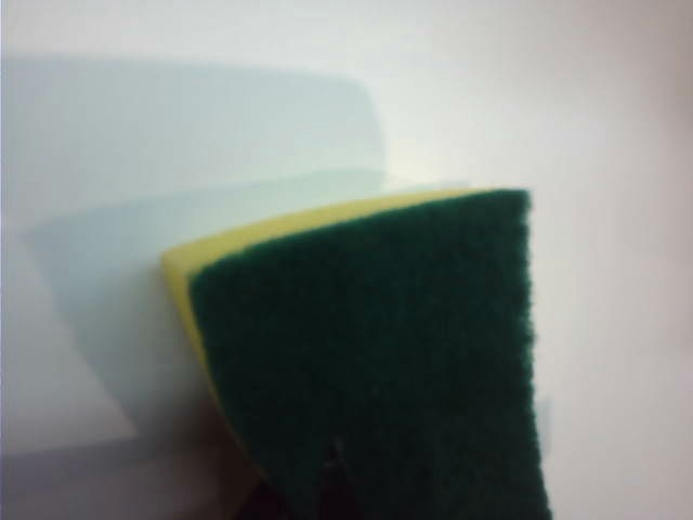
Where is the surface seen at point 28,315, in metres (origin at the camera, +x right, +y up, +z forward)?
(-0.060, -0.010, 0.091)

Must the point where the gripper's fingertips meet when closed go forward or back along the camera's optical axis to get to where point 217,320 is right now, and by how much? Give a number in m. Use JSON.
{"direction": "back", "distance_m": 0.019}

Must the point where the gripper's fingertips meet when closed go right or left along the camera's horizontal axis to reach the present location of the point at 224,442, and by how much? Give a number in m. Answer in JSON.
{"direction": "left", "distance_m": 0.020}

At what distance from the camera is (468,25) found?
0.431 feet

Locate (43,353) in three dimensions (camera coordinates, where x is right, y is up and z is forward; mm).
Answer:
(-58, -17, 92)

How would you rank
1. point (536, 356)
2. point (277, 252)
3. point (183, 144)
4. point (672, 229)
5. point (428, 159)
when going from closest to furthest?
point (277, 252) → point (183, 144) → point (428, 159) → point (536, 356) → point (672, 229)

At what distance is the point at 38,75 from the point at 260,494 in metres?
0.083

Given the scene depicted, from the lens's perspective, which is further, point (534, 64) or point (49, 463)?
point (534, 64)

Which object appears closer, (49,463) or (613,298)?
(49,463)

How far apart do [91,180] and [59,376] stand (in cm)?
3.8

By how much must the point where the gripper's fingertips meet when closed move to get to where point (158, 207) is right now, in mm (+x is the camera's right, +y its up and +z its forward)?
(-31, 49, 5)

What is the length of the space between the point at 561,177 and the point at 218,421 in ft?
0.389

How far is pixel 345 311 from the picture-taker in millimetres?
85

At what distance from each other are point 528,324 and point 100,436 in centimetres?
10.9

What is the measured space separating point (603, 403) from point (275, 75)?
0.146 m

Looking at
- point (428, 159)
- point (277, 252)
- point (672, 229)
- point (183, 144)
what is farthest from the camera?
point (672, 229)

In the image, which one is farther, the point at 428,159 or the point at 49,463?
the point at 428,159

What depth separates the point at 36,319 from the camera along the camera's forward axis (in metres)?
0.091

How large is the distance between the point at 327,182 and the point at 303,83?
0.89 inches

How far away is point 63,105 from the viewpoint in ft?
0.299

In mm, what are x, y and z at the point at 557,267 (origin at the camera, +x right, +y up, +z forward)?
(62, -2, 152)

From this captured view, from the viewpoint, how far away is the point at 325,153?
115mm

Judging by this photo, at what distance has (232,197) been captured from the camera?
0.106 metres

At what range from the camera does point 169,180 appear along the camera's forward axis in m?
0.100

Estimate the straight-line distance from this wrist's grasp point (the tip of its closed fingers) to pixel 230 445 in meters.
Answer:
0.023

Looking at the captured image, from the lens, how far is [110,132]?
9.5 cm

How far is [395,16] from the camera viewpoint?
12.2 cm
